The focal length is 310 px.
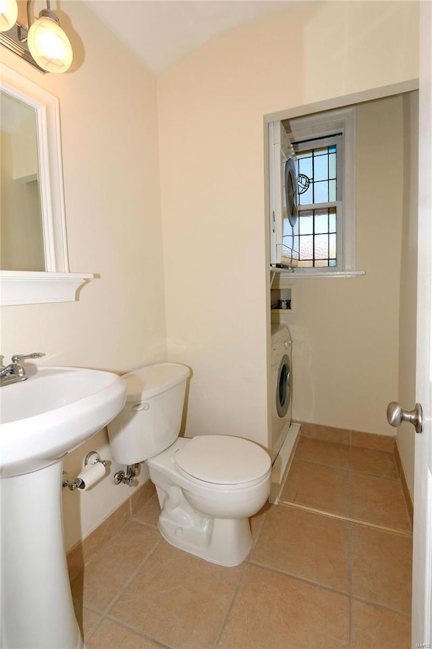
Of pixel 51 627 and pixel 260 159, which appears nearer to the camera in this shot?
pixel 51 627

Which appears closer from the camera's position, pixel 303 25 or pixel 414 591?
pixel 414 591

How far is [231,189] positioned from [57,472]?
1514 mm

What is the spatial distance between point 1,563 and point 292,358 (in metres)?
2.15

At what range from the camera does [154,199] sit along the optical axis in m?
1.85

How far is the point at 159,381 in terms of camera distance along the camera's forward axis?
153 centimetres

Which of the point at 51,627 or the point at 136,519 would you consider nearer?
the point at 51,627

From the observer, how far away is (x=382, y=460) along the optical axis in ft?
7.30

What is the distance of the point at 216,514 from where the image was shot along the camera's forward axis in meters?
1.34

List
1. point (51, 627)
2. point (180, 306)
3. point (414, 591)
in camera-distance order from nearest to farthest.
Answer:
point (414, 591), point (51, 627), point (180, 306)

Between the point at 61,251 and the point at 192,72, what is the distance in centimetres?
131

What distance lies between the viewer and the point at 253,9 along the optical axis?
150cm

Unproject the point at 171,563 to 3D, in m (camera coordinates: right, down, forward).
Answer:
(-0.21, 1.11, 1.44)

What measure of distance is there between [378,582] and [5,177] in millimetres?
2166

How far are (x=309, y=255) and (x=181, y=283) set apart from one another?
49.0 inches

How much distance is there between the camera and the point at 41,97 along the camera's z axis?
1176mm

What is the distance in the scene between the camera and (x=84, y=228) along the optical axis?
139 centimetres

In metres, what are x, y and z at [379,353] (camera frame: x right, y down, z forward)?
(1.22, 0.22, 2.32)

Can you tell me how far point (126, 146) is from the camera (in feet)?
5.32

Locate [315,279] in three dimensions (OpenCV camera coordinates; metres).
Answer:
(0.79, -0.35, 2.45)

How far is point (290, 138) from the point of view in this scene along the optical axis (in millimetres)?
2469

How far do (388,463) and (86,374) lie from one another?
2161mm

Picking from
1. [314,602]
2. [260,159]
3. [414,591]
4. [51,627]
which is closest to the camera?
[414,591]
